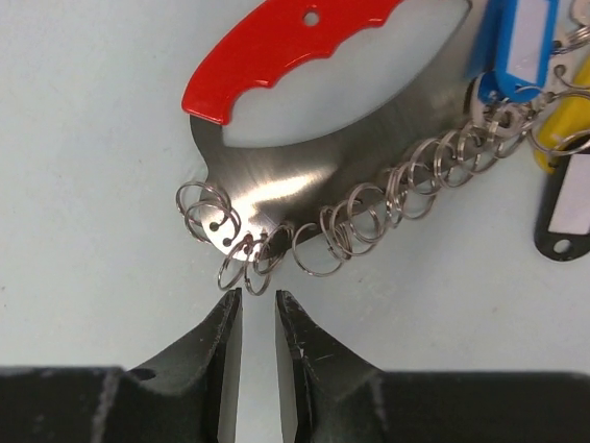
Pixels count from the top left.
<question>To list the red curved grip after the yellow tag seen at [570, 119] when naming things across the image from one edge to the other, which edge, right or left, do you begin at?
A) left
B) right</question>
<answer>B) right</answer>
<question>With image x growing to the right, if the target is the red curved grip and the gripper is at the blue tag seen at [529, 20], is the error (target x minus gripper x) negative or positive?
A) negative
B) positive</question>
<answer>A) negative</answer>
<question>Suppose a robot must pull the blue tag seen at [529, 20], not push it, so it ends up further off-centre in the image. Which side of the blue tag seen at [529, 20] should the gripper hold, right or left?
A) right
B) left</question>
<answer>A) right</answer>
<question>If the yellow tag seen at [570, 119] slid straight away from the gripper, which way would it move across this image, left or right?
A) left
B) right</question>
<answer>B) right</answer>
